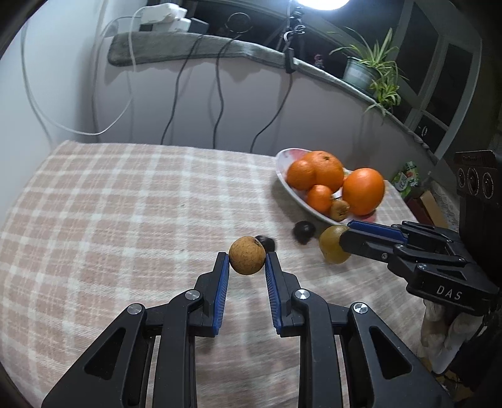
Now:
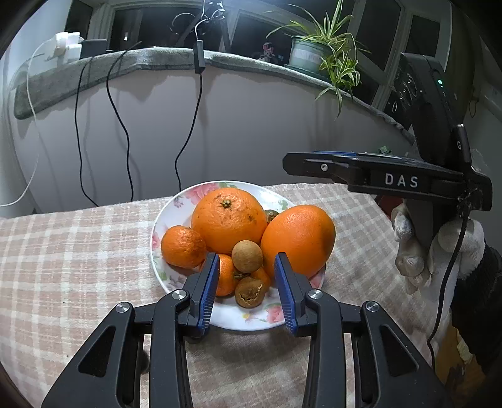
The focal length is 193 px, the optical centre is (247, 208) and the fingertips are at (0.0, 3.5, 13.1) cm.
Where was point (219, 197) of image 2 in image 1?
[321, 153]
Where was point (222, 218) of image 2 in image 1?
[325, 164]
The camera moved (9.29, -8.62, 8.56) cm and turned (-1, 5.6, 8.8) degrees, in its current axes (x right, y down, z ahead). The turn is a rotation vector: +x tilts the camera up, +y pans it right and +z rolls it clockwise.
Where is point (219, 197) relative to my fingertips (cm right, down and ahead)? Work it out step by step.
Match in image 1: (321, 153)
Lens distortion: too large to triangulate
Depth by eye ≈ 17.6 cm
Right of the camera = (x - centre x) × depth / focal length = (219 - 247) × 17.6 / 193 = -2.6 cm
Down from the camera = (y - centre y) × depth / focal length = (197 - 208) × 17.6 / 193 = -1.0 cm
From the fingertips = (right, down, depth) - fingertips = (-2.6, -1.0, 17.6) - (0.0, 3.5, 13.1) = (-2.6, -4.5, 4.5) cm
Would closing now pinch that exact spot? no
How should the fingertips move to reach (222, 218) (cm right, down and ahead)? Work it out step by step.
Match in image 1: (325, 164)
Lens distortion: too large to triangulate
Depth by eye ≈ 16.3 cm
Right of the camera = (x - centre x) × depth / focal length = (222 - 247) × 16.3 / 193 = -2.1 cm
Down from the camera = (y - centre y) × depth / focal length = (218 - 208) × 16.3 / 193 = 0.8 cm
From the fingertips = (right, down, depth) - fingertips = (-2.1, 0.8, 16.3) - (0.0, 3.5, 13.1) = (-2.1, -2.7, 3.2) cm
Would closing now pinch that exact spot? no
